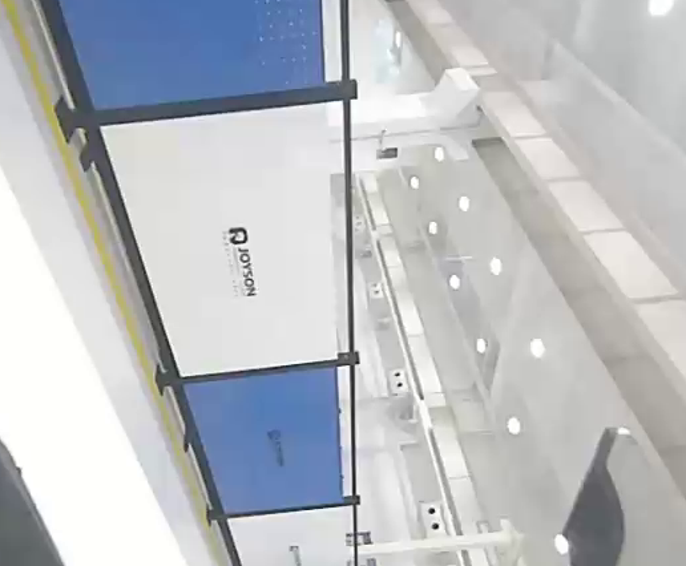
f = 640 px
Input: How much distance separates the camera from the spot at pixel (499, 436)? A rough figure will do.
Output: approx. 5.94 m
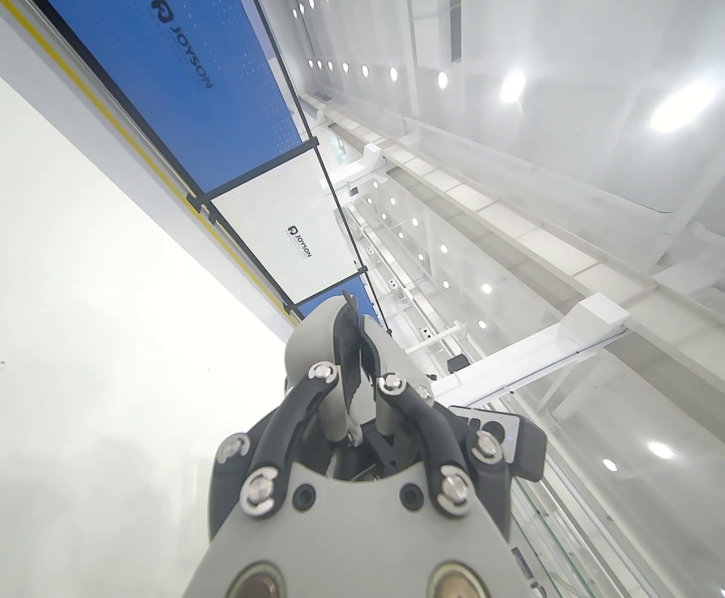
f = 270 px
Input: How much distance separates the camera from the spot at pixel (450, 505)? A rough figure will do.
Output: approx. 0.06 m
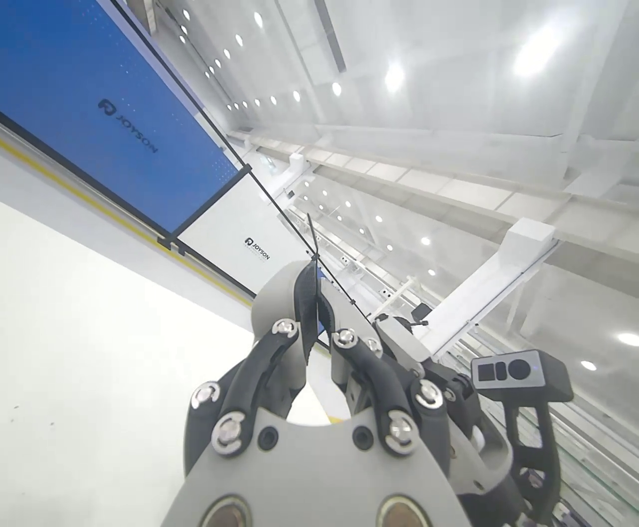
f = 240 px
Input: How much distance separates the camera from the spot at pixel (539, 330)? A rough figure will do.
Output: approx. 3.77 m
